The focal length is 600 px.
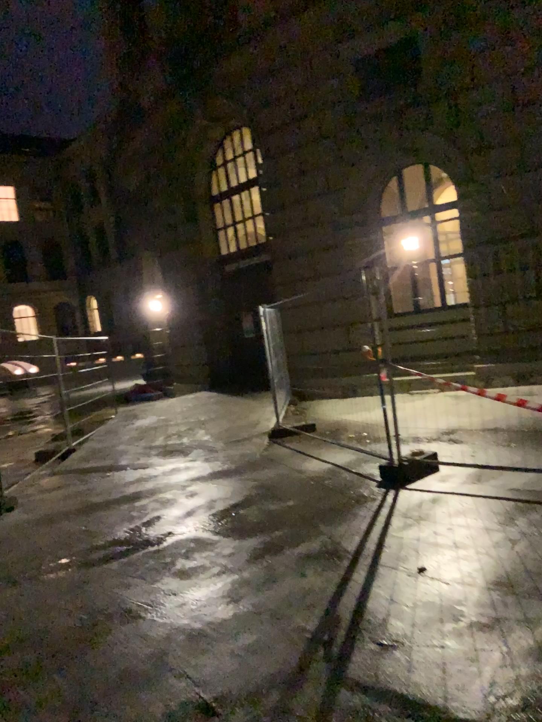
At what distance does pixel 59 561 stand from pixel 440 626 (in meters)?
2.84

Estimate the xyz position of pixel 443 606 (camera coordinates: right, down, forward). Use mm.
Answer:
(873, 1276, 3031)

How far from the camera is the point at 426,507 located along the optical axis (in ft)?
15.0

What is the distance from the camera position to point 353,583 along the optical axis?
11.2ft

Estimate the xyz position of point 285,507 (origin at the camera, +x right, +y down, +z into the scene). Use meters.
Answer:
(0.13, 1.28, 4.99)

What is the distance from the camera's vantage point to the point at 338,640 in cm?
282

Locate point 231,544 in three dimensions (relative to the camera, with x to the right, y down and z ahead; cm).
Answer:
(-27, 136, 428)

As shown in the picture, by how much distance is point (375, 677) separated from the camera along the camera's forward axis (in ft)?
8.18

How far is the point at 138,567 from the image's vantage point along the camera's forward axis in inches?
161

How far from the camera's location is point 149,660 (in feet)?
9.34

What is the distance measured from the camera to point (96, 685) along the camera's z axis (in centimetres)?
269

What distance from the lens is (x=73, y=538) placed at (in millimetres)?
4934

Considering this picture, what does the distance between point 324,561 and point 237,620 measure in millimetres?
858

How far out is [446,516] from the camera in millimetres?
4340
